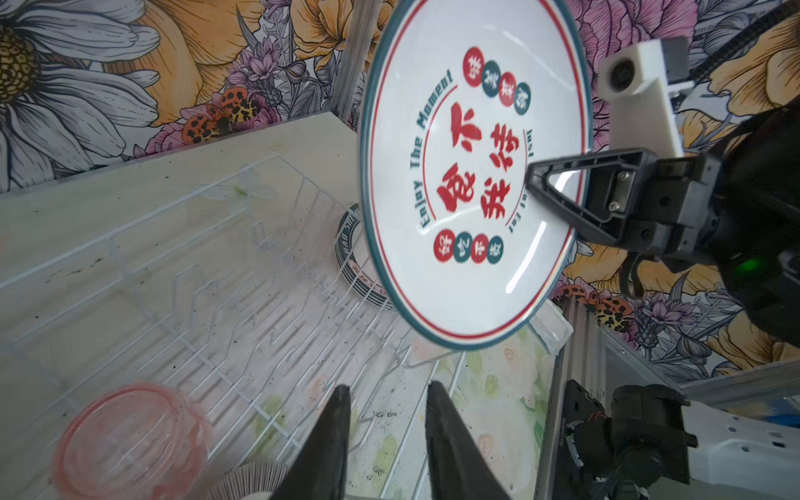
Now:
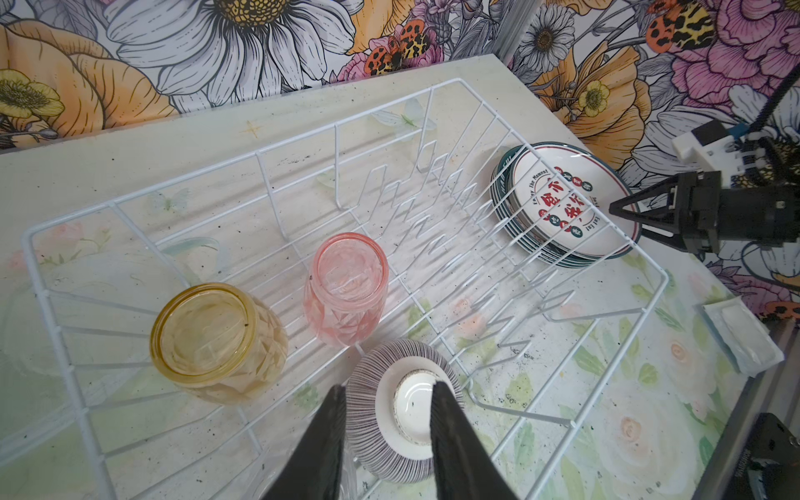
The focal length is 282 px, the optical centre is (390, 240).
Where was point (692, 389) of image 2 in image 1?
[523, 383]
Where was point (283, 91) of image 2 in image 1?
[59, 176]
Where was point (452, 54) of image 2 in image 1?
[290, 114]
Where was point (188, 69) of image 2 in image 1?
out of view
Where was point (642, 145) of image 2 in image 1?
hidden
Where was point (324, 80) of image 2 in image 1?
[126, 156]
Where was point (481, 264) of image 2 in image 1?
[335, 332]
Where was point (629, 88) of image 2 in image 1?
hidden
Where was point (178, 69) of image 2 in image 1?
out of view
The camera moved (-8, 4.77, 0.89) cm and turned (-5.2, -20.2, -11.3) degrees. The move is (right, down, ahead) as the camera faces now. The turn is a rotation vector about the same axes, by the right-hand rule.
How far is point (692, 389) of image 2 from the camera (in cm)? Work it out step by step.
Match in image 1: (523, 383)
Lens distortion: small, but non-square pixels can throw off triangulation
Depth ≈ 37.2 cm
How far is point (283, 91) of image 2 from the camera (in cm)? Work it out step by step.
Match in image 1: (59, 176)
Lens distortion: small, but non-square pixels can throw off triangulation
Depth ≈ 48.1 cm
